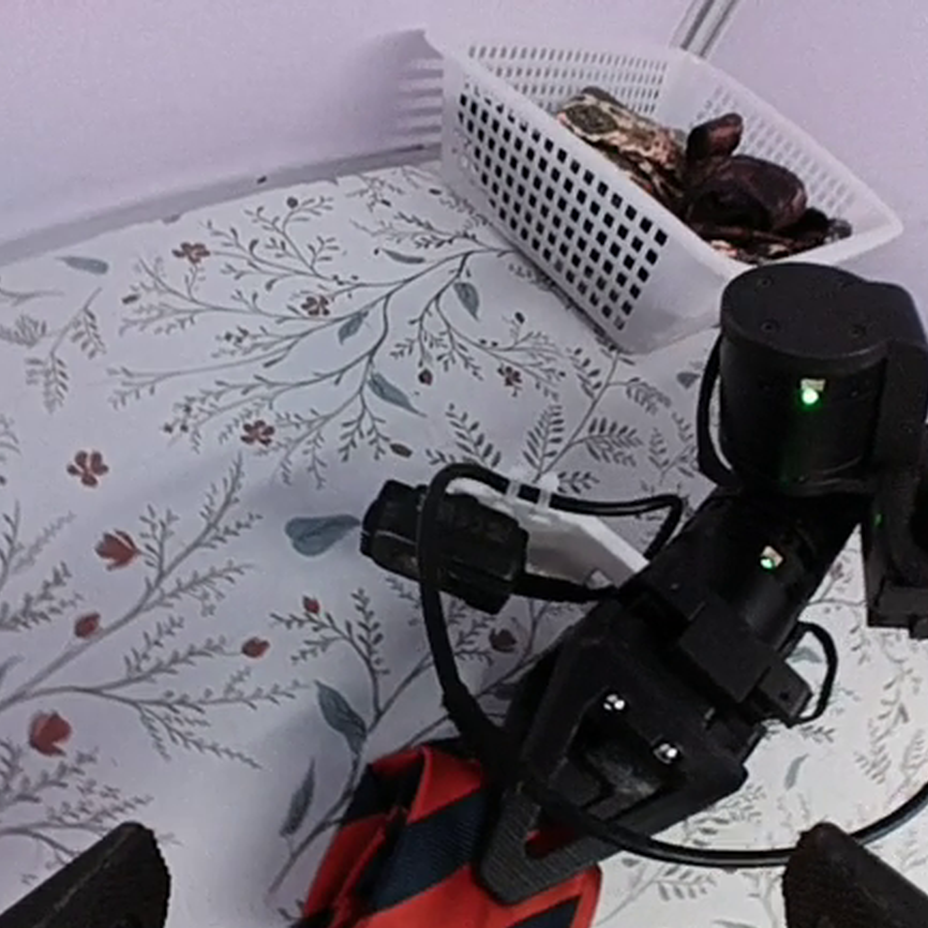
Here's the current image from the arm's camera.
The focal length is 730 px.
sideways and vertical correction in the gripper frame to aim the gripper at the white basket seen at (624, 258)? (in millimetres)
78 right / 47 up

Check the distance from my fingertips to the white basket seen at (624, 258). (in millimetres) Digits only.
337

